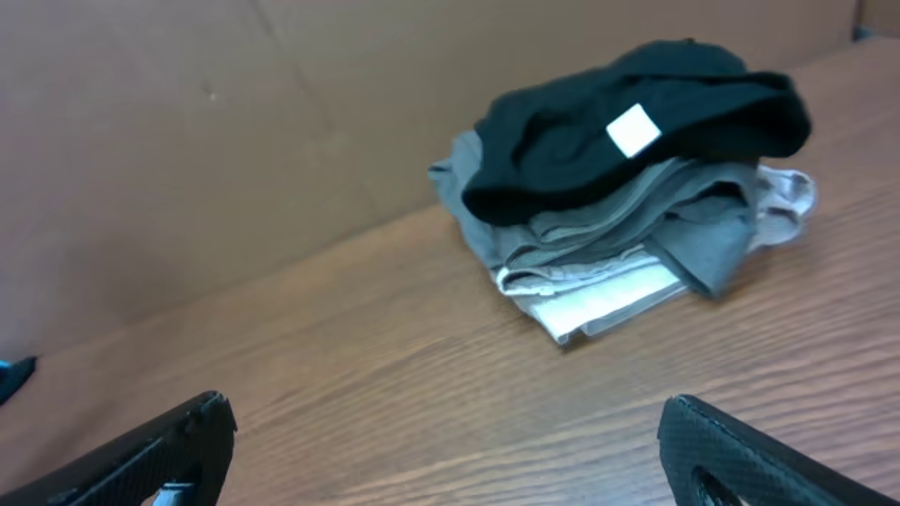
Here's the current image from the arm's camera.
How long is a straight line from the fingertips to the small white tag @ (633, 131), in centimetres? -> Approximately 28.7cm
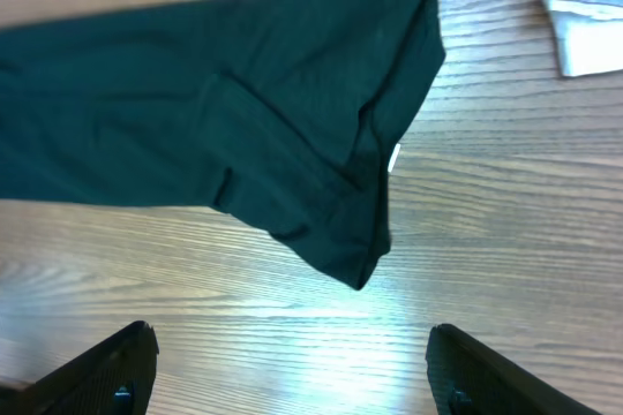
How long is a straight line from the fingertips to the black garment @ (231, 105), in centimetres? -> Approximately 27.5cm
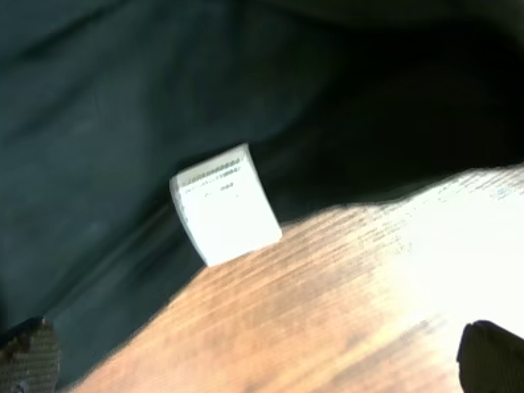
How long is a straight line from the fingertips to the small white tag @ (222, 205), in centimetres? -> Approximately 10.8cm
